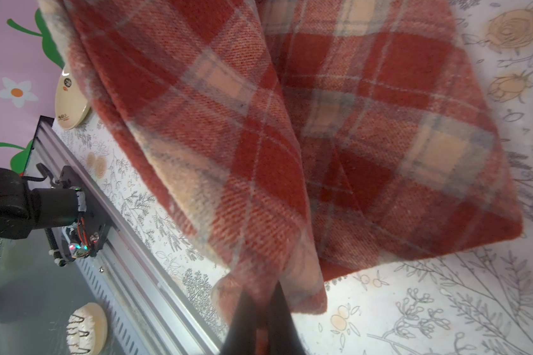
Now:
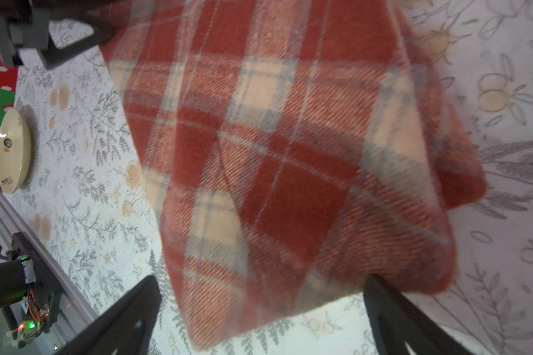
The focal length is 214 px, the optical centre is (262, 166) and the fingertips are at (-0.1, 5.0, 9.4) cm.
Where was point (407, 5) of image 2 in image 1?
[497, 50]
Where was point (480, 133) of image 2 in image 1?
out of view
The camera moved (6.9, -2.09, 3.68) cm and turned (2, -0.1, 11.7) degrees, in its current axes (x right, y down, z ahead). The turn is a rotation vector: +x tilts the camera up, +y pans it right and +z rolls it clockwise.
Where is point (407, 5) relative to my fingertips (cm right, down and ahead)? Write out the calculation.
Match in image 1: (497, 50)
Lens distortion: small
With the camera's turn undone = (497, 50) rotated by (-2, 0.1, -11.7) degrees = (466, 15)
Disparity in x = 466 - 407 = 59 px
Pixels from centre = 466 - 262 = 204 px
Depth = (focal length · move right - pixels from centre · move ahead) / disparity = (214 · 6.9 - 204 · 3.68) / 59 = (1476.6 - 750.72) / 59 = 725.88 / 59 = 12.3 cm
Right of the camera ≈ 8.4 cm
Down from the camera ≈ -8.7 cm
From the fingertips = (right, down, depth) - fingertips = (8.4, -8.7, 12.3) - (-0.1, 5.0, 9.4) = (8.5, -13.7, 2.9) cm
Is that point where the fingertips would close? no
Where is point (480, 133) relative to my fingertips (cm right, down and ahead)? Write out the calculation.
Match in image 1: out of view, so can't triangulate
Depth ≈ 10.4 cm
Right of the camera = (x - centre x) · depth / focal length = (480 - 262) · 10.4 / 214 = 10.6 cm
Down from the camera = (y - centre y) · depth / focal length = (133 - 166) · 10.4 / 214 = -1.6 cm
From the fingertips = (right, down, depth) - fingertips = (10.6, -1.6, 10.4) - (-0.1, 5.0, 9.4) = (10.7, -6.6, 1.0) cm
Is that point where the fingertips would close? no
